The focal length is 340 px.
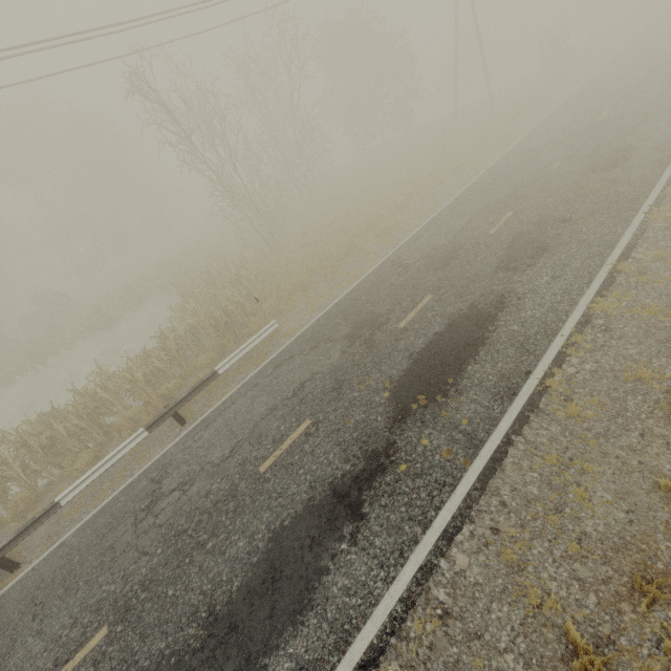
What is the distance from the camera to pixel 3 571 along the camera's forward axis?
8.62 metres

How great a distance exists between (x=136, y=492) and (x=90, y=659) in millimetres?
3416

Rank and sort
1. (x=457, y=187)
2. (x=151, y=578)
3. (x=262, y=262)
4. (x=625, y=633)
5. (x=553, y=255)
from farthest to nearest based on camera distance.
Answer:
(x=262, y=262) → (x=457, y=187) → (x=553, y=255) → (x=151, y=578) → (x=625, y=633)

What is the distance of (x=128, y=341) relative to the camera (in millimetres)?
20375

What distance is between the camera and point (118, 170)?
110 ft

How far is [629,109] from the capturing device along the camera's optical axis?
14766 mm

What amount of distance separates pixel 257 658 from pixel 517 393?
5.96 metres

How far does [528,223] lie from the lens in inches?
424

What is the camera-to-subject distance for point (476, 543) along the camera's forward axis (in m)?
4.91

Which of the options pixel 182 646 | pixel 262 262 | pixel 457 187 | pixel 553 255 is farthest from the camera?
pixel 262 262

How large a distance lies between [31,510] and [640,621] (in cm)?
1422

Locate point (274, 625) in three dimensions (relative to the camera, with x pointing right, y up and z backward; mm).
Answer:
(-910, -4303, -4980)

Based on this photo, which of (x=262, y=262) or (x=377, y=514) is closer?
(x=377, y=514)

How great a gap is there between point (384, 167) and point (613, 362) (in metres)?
24.4

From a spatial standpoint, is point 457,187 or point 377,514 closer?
point 377,514

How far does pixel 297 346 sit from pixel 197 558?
614cm

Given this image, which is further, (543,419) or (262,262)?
(262,262)

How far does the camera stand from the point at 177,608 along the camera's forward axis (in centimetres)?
572

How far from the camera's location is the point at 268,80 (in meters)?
21.9

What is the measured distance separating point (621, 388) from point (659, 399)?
0.51 meters

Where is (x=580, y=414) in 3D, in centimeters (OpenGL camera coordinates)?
(420, -136, -576)

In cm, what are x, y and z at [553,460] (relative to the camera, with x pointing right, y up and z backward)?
(341, -196, -526)

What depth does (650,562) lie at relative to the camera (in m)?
4.07
